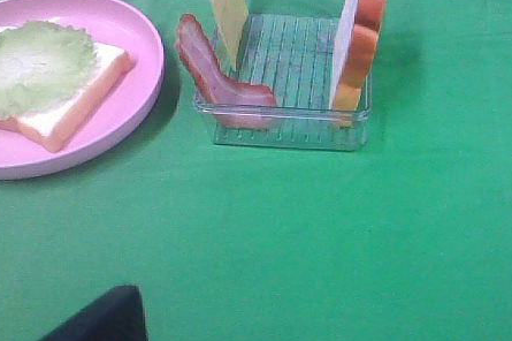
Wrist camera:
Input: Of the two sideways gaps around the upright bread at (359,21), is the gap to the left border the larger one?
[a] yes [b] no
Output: a
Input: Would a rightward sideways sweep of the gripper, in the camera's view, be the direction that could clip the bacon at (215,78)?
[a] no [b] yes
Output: a
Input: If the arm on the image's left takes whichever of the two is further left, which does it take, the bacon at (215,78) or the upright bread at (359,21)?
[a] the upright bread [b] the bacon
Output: b
